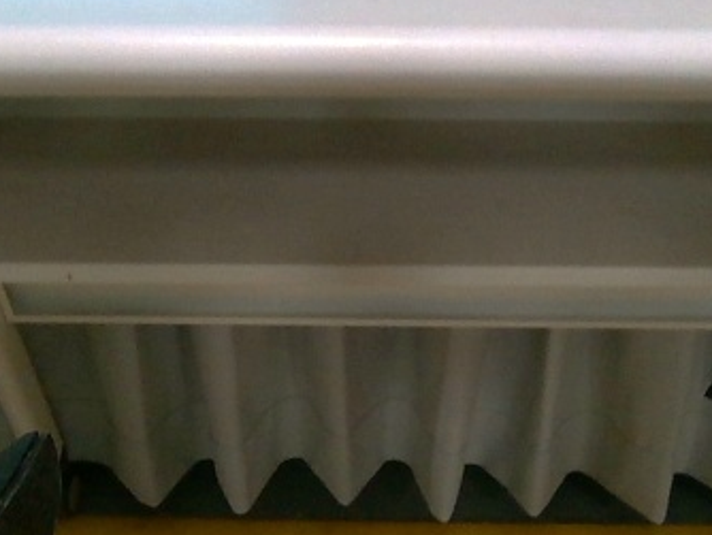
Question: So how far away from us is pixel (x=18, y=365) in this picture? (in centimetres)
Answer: 75.5 cm or so.

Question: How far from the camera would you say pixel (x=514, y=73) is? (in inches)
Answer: Approximately 12.5 in.

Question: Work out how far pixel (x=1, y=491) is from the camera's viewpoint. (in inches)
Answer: Maybe 3.3 in.

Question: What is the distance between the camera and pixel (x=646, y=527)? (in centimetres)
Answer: Around 90.9 cm.

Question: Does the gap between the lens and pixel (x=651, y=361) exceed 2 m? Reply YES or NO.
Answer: NO

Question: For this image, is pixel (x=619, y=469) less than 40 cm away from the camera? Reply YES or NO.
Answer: NO

